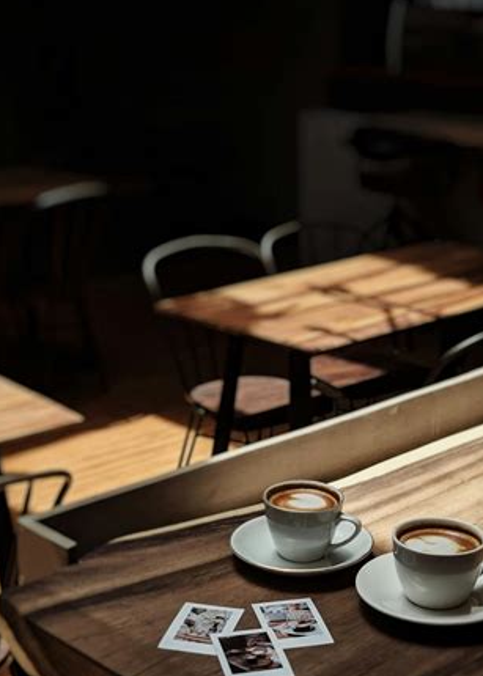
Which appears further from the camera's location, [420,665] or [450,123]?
[450,123]

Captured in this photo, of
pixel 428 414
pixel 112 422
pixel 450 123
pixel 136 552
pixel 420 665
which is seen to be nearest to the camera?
pixel 420 665

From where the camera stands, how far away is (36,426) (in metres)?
2.74

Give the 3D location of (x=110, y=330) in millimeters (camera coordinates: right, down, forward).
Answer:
(-669, -36, 6631)

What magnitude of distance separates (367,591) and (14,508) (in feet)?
8.80

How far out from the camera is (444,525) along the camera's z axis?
173 centimetres

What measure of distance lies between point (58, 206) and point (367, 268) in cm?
155

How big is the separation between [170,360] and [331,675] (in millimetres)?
4517

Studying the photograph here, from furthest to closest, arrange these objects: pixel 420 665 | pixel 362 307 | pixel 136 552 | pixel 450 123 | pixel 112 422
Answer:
pixel 450 123
pixel 112 422
pixel 362 307
pixel 136 552
pixel 420 665

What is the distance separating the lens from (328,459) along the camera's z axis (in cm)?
218

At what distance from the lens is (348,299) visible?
13.2 ft

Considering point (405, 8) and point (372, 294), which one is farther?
point (405, 8)

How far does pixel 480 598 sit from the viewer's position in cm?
168

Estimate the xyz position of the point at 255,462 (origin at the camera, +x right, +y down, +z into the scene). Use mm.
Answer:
(23, 202, 2081)

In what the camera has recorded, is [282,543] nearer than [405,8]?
Yes

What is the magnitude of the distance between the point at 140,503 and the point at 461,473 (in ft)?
1.80

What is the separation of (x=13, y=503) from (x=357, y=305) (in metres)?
1.32

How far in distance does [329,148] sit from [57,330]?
1.97 m

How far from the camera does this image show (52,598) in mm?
1708

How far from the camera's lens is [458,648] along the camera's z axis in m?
1.59

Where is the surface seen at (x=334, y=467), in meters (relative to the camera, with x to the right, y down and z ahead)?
(0.16, 0.22, 2.19)

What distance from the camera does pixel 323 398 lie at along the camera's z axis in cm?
411

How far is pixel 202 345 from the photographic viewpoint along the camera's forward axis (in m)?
6.35
